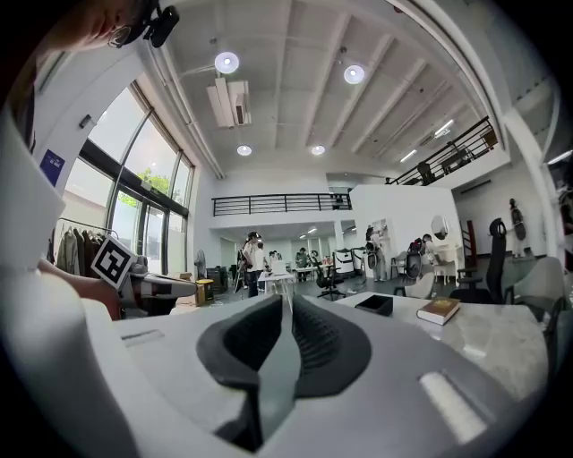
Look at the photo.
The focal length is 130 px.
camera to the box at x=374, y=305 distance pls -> From where the picture was taken, the box at x=374, y=305 is about 69 centimetres away.
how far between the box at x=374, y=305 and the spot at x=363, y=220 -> Measured point to point, the box at x=374, y=305 and the spot at x=363, y=220 are 515 centimetres apart.
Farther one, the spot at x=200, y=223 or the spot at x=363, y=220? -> Comparing the spot at x=363, y=220 and the spot at x=200, y=223, the more distant object is the spot at x=363, y=220.
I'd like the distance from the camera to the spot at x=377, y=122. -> The camera depth at the spot at x=377, y=122 is 436 centimetres.
